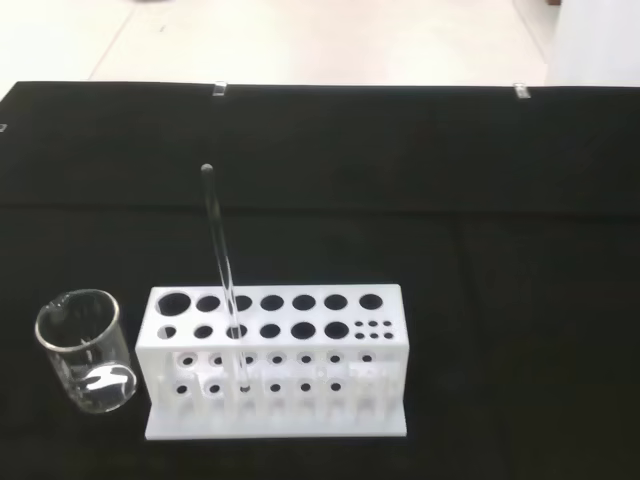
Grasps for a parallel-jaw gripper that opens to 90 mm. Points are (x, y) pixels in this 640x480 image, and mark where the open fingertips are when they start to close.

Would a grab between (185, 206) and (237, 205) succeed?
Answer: Yes

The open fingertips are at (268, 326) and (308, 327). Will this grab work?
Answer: No

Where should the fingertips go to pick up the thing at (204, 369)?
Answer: [[198, 210], [227, 205]]

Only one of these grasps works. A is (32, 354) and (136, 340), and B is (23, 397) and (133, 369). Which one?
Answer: A

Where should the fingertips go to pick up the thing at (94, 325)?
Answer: [[32, 360], [136, 319]]

